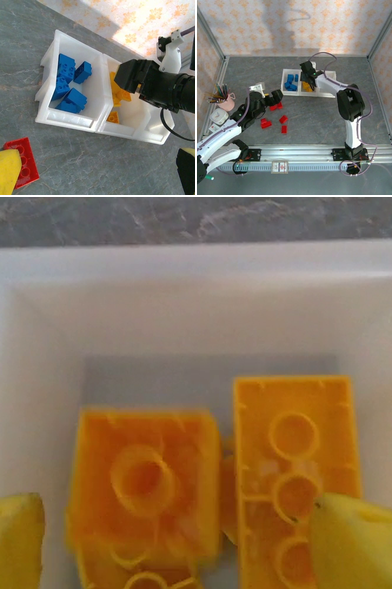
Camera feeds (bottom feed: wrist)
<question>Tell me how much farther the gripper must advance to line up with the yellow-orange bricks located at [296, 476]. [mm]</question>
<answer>about 23 mm</answer>
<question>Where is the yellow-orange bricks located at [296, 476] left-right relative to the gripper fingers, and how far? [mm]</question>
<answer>right by 30 mm</answer>
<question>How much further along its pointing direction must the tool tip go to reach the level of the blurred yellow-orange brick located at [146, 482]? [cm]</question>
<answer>about 2.6 cm</answer>
